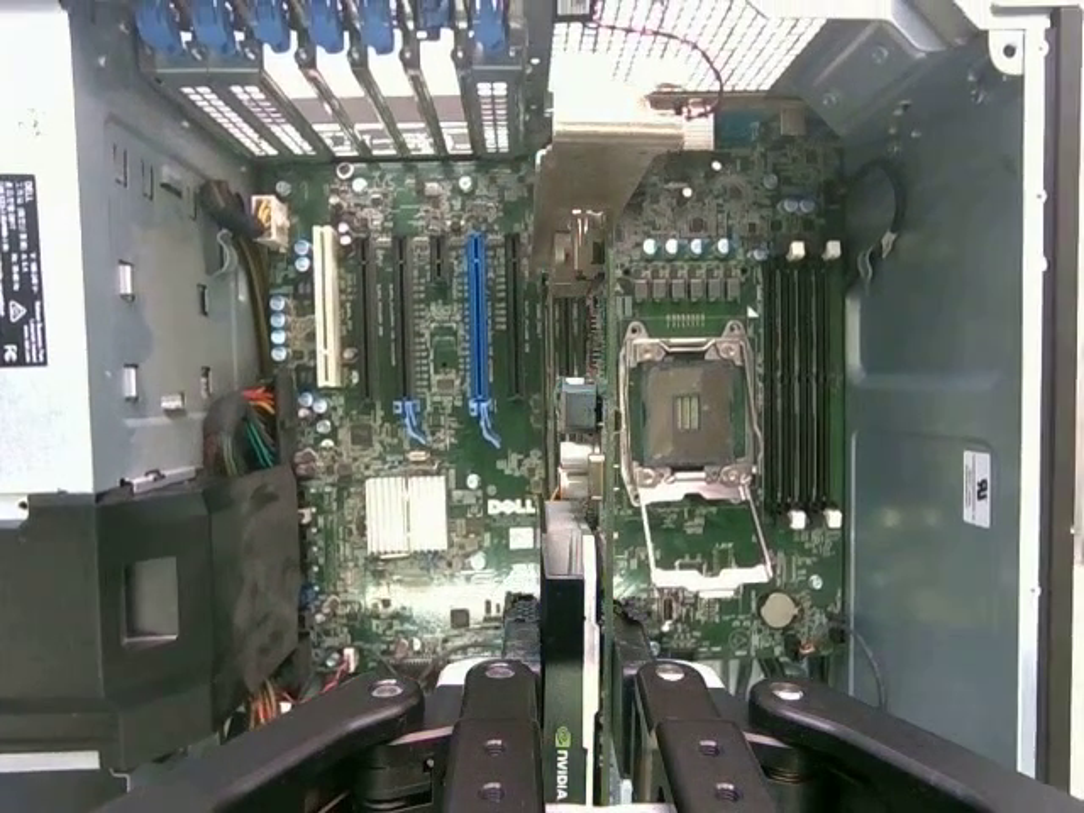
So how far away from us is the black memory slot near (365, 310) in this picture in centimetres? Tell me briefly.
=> 36.3 cm from the camera.
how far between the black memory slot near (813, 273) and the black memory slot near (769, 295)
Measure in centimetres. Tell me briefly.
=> Roughly 2.8 cm in a straight line.
